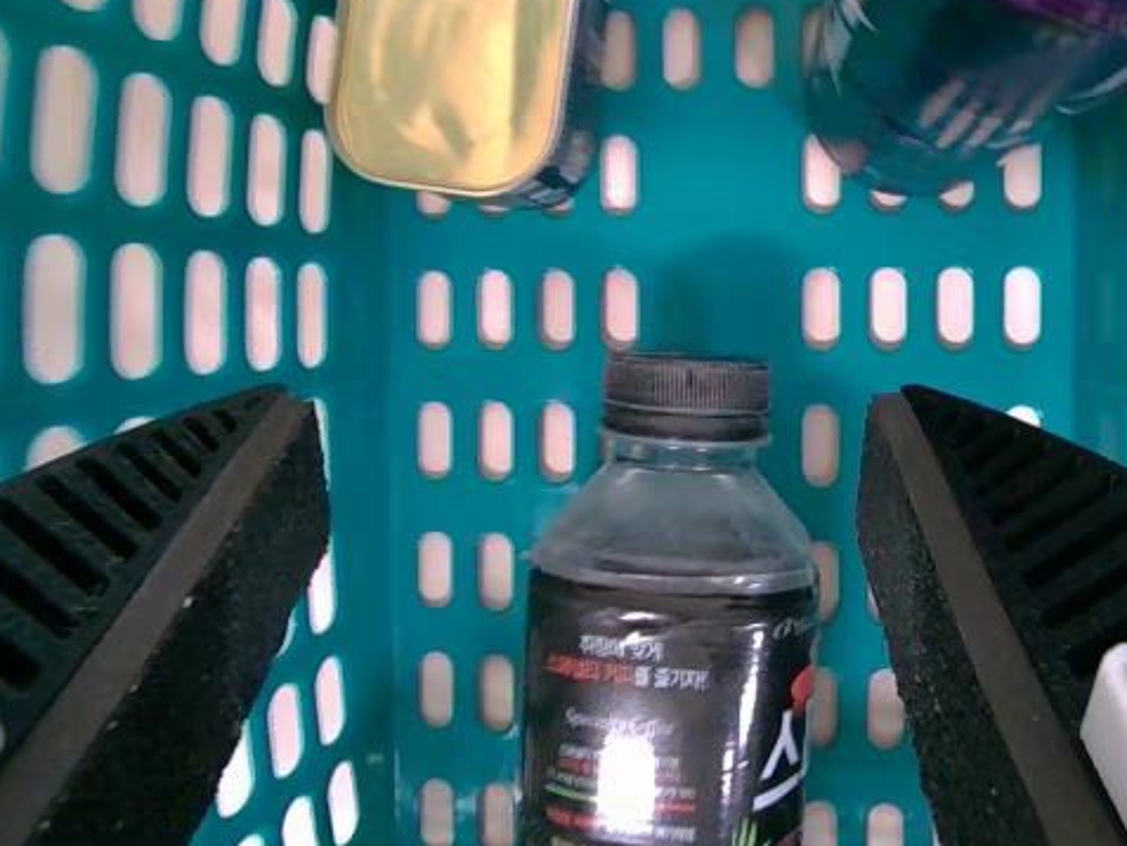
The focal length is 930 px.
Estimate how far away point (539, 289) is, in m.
0.262
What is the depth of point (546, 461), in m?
0.263
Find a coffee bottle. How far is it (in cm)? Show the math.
Position in the image: (665, 721)
Edge pixels: (526, 629), (814, 636)
Size in pixels = sqrt((814 - 526)^2 + (636 - 629)^2) = 288 px
Physical size: about 6.2 cm
Distance from the camera = focal length * physical size / size in pixels = 930 * 6.2 / 288 = 20.0 cm
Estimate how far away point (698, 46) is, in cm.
25.7
